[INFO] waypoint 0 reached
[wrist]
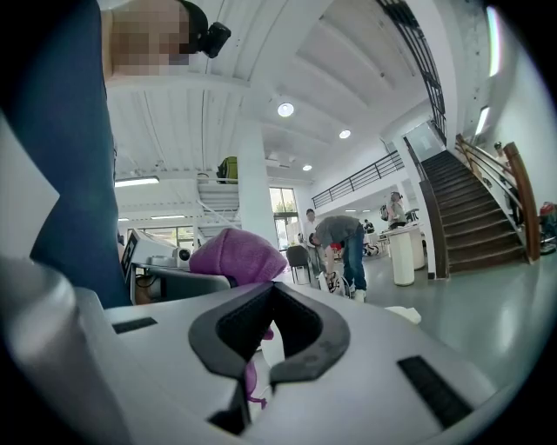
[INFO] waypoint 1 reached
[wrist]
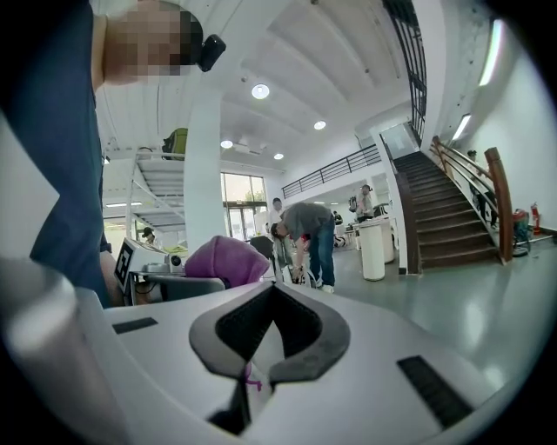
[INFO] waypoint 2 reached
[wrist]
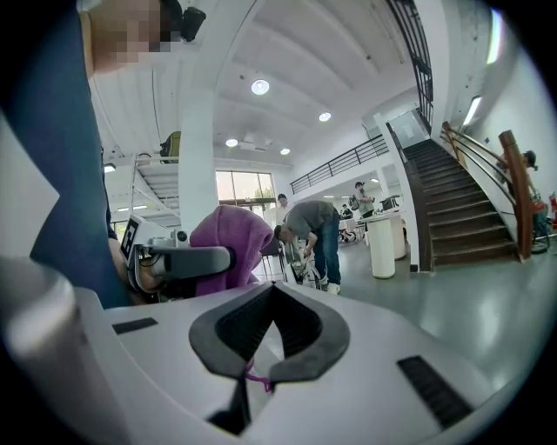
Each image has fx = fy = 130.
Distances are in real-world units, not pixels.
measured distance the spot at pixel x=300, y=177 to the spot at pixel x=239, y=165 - 3.6 metres
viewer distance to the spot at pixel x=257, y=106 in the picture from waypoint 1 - 4.0 metres
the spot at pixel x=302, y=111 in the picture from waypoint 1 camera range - 4.5 metres
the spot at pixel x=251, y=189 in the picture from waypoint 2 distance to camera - 7.3 metres
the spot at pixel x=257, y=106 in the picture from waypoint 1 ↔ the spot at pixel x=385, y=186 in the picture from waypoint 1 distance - 6.4 metres
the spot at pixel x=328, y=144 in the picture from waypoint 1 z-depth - 5.9 metres
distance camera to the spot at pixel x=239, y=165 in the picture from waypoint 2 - 6.7 metres
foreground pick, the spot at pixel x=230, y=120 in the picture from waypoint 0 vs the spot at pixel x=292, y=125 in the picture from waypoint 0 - The spot at pixel x=230, y=120 in the picture from waypoint 0
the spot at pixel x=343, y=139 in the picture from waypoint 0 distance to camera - 5.5 metres
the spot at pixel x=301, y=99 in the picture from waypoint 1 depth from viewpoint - 3.9 metres
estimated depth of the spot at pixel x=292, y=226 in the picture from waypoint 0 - 7.4 metres
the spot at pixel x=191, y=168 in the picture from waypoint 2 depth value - 0.8 metres
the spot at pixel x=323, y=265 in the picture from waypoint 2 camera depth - 1.5 metres
